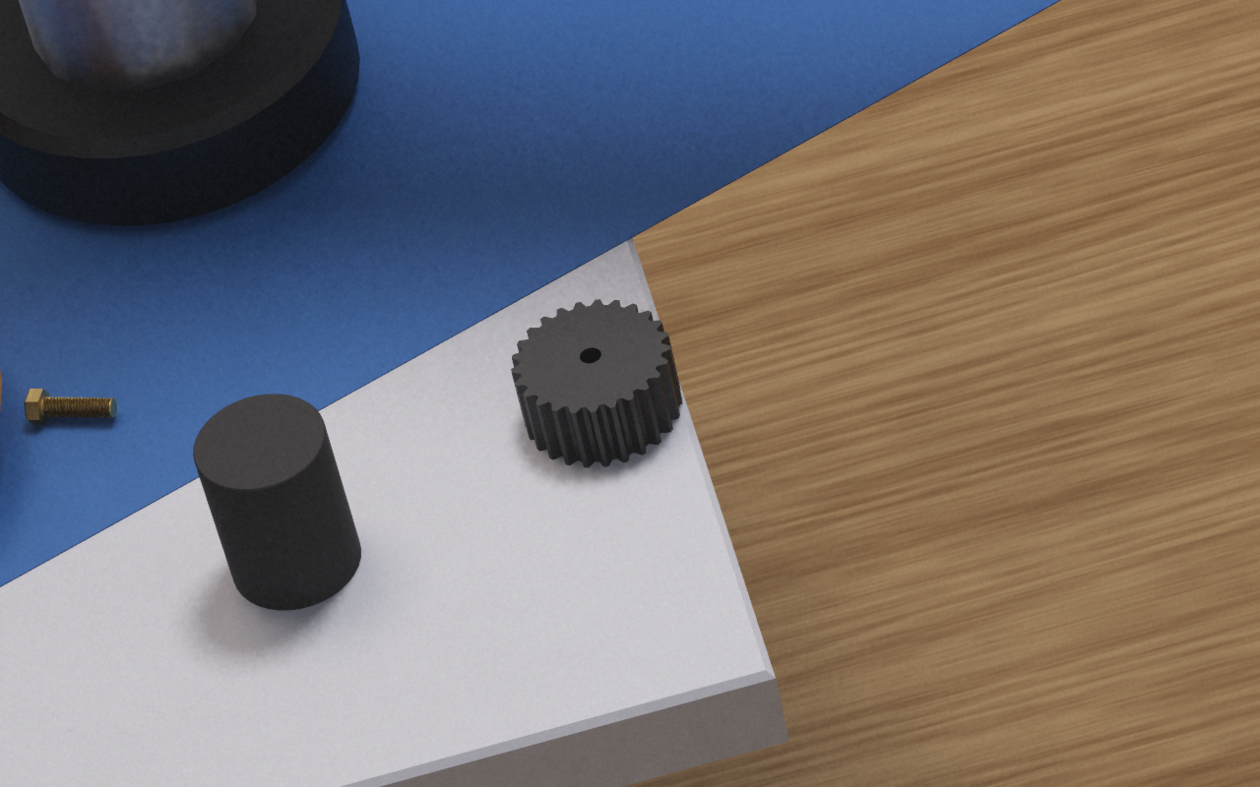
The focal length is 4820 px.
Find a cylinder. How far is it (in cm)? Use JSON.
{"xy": [278, 501], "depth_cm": 129.4}
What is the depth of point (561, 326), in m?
1.355
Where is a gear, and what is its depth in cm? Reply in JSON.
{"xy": [597, 383], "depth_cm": 133.6}
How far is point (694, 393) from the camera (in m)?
2.294
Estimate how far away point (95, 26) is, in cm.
142.2
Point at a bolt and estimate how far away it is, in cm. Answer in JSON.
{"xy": [65, 406], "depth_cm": 138.7}
